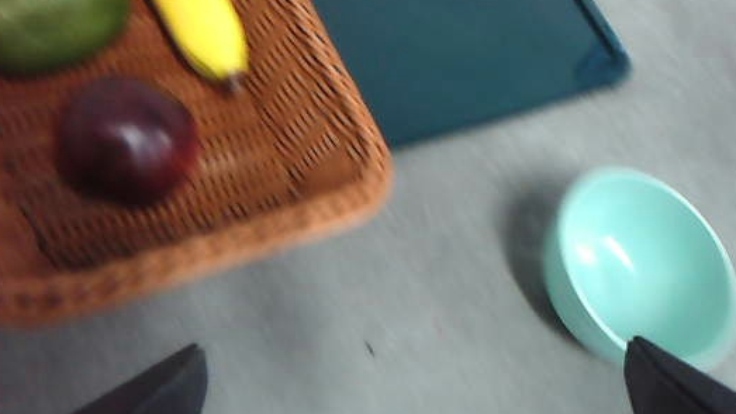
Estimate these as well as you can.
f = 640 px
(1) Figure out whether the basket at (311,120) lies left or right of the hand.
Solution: left
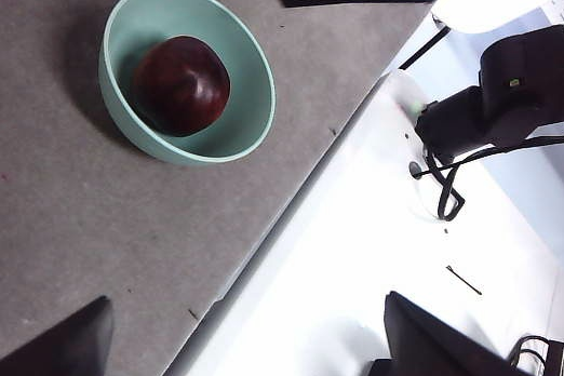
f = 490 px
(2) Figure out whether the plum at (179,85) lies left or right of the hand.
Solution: left
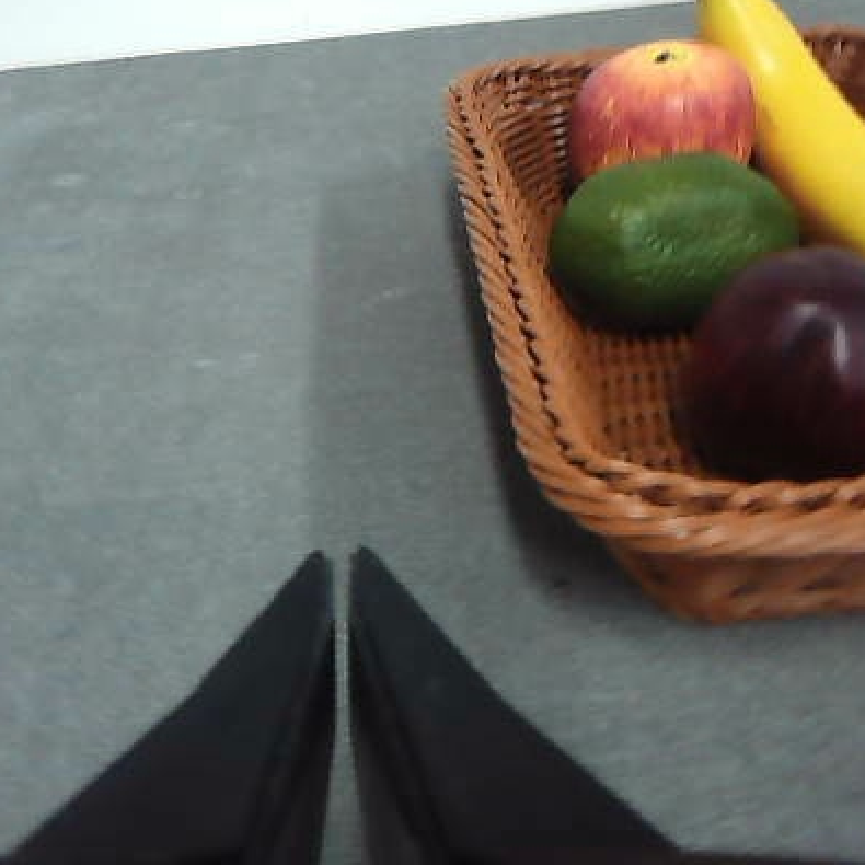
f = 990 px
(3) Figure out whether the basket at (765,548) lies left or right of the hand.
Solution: right
